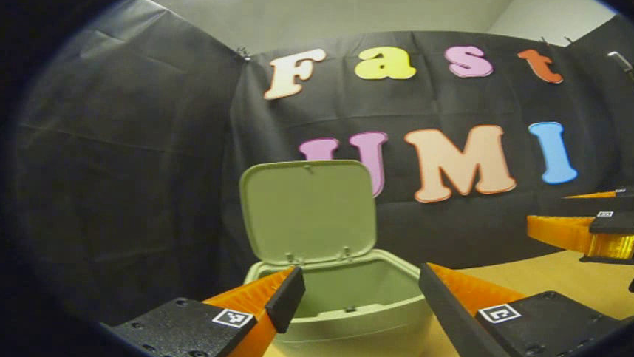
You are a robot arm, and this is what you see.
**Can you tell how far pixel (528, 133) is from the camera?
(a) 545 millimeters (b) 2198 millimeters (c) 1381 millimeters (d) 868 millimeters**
(a)

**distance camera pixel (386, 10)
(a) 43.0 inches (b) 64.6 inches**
(a)

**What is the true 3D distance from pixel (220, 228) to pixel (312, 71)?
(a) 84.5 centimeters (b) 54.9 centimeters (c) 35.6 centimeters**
(a)

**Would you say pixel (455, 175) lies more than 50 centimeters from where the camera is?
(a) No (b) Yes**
(b)

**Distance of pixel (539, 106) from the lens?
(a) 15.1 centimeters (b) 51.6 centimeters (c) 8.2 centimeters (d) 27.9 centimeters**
(b)

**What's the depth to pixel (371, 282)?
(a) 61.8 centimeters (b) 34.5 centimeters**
(b)

